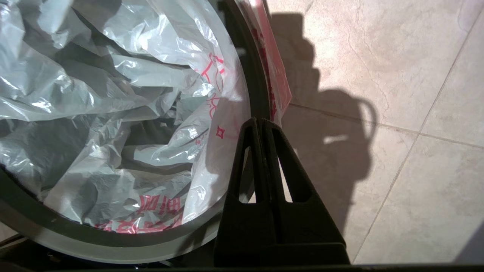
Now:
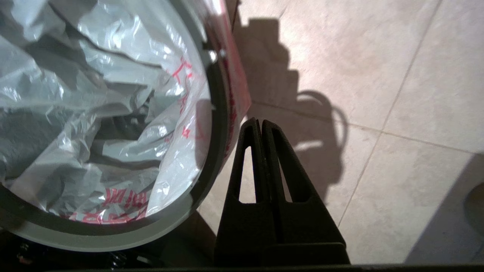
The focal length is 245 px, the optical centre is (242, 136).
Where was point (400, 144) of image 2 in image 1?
[440, 146]
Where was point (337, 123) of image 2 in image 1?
[369, 124]
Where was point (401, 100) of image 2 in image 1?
[443, 99]
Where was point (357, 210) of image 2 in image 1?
[389, 217]
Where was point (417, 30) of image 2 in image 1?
[466, 18]
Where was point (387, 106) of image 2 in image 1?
[426, 105]
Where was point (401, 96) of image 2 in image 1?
[443, 94]
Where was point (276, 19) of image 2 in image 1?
[302, 14]
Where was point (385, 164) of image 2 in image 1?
[422, 169]
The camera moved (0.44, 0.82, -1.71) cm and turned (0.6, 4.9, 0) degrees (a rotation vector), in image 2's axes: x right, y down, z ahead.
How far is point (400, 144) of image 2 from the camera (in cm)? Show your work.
Match in image 1: (440, 146)
Lens distortion: small
Without the rotation = (440, 146) rotated by (-0.6, -4.9, 0) degrees = (408, 148)
Disparity in x = 408 − 400 = 8 px, too small to triangulate
Depth by eye ≈ 44.5 cm
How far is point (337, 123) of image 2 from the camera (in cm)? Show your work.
Match in image 1: (369, 124)
Lens distortion: small
Without the rotation = (369, 124) rotated by (-0.6, -4.9, 0) degrees = (343, 127)
Disparity in x = 343 − 337 = 6 px, too small to triangulate
Depth by eye ≈ 44.3 cm
